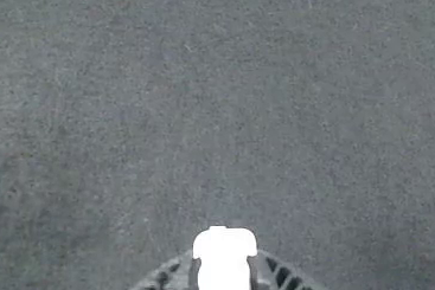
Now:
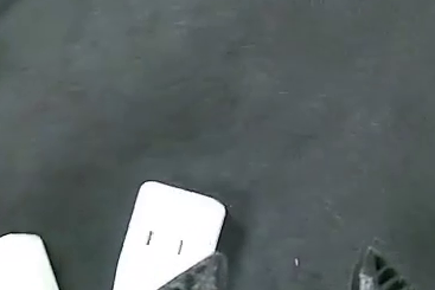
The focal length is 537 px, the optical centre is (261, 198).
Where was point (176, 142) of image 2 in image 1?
out of view
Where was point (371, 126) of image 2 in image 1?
[136, 225]
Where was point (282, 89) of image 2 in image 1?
[53, 198]
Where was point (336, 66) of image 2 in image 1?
[103, 176]
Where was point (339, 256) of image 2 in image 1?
out of view
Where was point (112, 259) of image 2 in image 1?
out of view
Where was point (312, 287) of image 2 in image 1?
out of view
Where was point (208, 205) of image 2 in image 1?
out of view
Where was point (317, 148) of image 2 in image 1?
[86, 249]
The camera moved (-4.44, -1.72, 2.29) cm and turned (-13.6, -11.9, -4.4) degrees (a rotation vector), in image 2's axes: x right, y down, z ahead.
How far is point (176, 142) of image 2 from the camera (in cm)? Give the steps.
Same point in image 1: out of view, so can't triangulate
Depth by eye ≈ 21.1 cm
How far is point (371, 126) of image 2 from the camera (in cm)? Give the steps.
Same point in image 1: (136, 225)
Lens distortion: small
With the camera's turn undone = (136, 225) rotated by (13.6, 11.9, 4.4) degrees = (252, 92)
Parallax in x = 252 - 371 = -119 px
Pixels from centre = 252 - 261 = -9 px
Depth = (focal length * move right - pixels from centre * move ahead) / parallax = (537 * (-4.44) - (-9) * 2.29) / (-119) = (-2384.28 - (-20.61)) / (-119) = -2363.67 / (-119) = 19.9 cm
